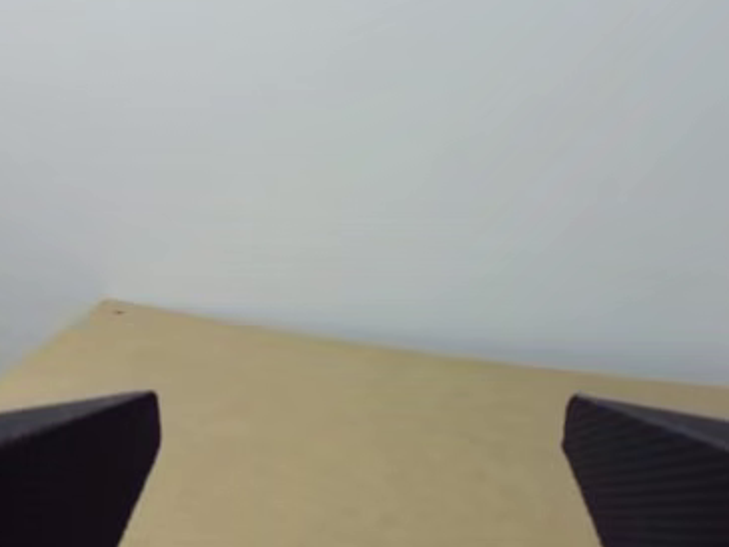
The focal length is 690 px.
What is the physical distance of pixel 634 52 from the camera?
1.710 feet

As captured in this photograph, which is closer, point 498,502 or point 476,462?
point 498,502

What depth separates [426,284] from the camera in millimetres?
576

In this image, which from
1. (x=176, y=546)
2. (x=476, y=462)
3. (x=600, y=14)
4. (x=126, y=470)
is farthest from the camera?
(x=600, y=14)

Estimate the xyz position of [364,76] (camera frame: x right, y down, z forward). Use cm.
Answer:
(0.0, -15.7, 53.7)

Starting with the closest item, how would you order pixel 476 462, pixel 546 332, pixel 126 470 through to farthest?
pixel 126 470 → pixel 476 462 → pixel 546 332

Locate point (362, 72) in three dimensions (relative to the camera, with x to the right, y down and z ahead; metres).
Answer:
(-0.002, -0.160, 0.536)

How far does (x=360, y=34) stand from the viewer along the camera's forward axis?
0.529 m

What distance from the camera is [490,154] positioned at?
1.797ft

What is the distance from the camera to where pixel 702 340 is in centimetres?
57.9

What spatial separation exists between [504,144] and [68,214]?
1.250 ft

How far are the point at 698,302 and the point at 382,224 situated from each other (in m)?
0.292

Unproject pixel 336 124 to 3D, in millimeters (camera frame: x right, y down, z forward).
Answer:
(-22, -119, 547)

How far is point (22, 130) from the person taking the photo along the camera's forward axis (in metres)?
0.560

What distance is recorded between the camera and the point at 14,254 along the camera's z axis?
0.588 m

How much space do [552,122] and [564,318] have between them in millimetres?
167

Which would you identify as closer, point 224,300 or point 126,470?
point 126,470

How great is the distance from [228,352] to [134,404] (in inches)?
16.89

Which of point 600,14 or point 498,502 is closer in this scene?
point 498,502

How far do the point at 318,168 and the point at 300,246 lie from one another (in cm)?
6.7

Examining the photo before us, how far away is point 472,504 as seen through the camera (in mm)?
361

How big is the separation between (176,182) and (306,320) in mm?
160

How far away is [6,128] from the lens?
0.560 m
